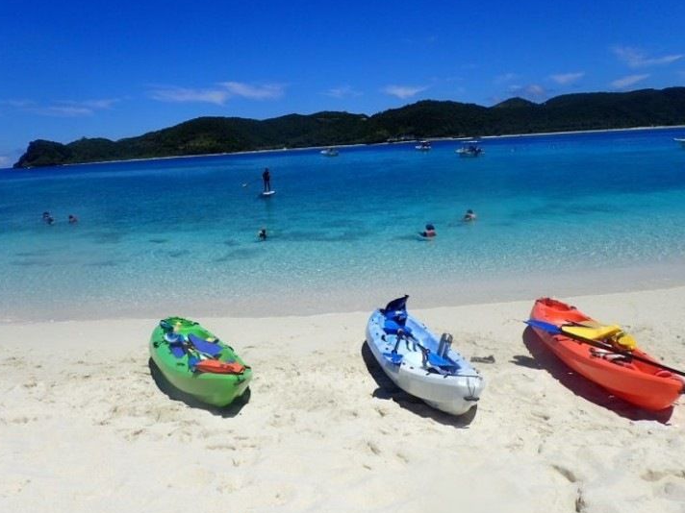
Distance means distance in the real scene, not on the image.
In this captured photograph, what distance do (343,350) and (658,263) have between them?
356 inches

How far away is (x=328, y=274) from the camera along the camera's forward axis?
41.3 feet

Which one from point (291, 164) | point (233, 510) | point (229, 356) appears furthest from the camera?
point (291, 164)

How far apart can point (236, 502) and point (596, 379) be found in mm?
4738

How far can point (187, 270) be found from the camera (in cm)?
1363

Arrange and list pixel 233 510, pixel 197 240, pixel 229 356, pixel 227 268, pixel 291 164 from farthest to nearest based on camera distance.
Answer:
pixel 291 164, pixel 197 240, pixel 227 268, pixel 229 356, pixel 233 510

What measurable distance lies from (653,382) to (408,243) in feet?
33.8

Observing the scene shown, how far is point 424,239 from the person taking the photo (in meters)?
16.2

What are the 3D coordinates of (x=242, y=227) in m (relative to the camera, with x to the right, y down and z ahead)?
(-4.10, -1.21, 20.04)

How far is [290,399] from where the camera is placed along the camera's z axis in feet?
20.8

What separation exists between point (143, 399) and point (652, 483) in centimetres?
563

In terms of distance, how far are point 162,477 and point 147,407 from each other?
5.55 ft

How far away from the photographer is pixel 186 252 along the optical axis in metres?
15.9

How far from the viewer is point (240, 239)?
17.4m

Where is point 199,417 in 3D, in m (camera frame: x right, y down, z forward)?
(-1.71, 1.93, 5.88)

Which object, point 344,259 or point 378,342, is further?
point 344,259

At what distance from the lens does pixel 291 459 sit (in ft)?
16.1

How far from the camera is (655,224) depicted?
16.9 meters

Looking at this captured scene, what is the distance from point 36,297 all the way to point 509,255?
12327mm

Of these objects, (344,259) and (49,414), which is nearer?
(49,414)

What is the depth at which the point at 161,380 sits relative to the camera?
695 centimetres

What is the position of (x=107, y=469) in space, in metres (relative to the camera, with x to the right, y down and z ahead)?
(-2.25, 2.04, 4.69)

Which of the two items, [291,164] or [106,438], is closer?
[106,438]
